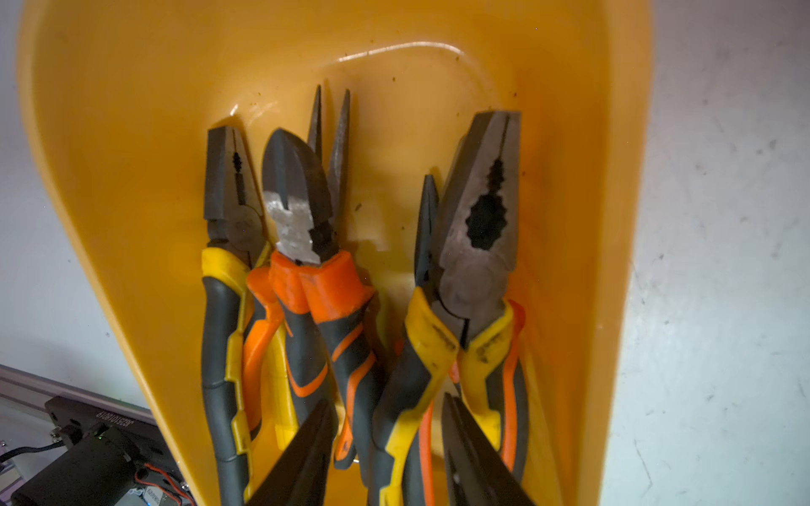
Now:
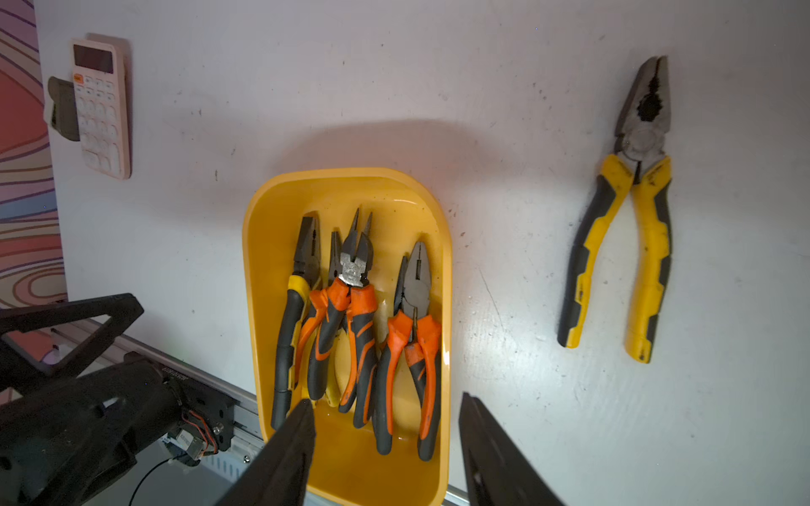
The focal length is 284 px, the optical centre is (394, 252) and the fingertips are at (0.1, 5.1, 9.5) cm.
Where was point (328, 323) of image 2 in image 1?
[292, 331]
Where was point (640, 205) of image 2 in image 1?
out of view
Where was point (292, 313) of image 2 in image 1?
[219, 321]
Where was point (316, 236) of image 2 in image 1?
[243, 164]
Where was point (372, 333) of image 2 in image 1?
[366, 346]
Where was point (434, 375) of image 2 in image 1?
[515, 399]
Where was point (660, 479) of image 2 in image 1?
out of view
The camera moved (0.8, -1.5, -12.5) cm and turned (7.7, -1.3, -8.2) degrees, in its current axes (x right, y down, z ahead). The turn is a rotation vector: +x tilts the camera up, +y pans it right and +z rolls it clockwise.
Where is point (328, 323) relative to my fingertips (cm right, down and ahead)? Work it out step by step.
Match in image 1: (292, 331)
Lens distortion: small
Corrected for the turn = (292, 331) rotated by (-7.7, 1.3, 8.2) degrees = (282, 357)
Parallax in x = 282 - 328 = -46 px
Pixels from centre = 282 - 394 = -112 px
Depth = (focal length * move right - pixels from centre * move ahead) / parallax = (284 * 0.8 - (-112) * (-12.5)) / (-46) = (227.2 - 1400) / (-46) = -1172.8 / (-46) = 25.5 cm
Right of the camera ~ -5.9 cm
Down from the camera ~ 5.9 cm
Offset = (right, down, depth) - fingertips = (-5.9, 5.9, 25.5) - (0.1, 5.1, 9.5) = (-6.0, 0.8, 16.0) cm
If I closed now, would that point be between the fingertips? no
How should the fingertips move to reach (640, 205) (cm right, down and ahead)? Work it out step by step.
Match in image 1: out of view, so can't triangulate
Depth by eye ~ 17.8 cm
Right of the camera ~ 15.5 cm
Down from the camera ~ -2.8 cm
Offset = (right, down, depth) - fingertips = (15.5, -2.8, 17.8) - (0.1, 5.1, 9.5) = (15.4, -7.9, 8.3) cm
If I closed now, would that point be between the fingertips? no
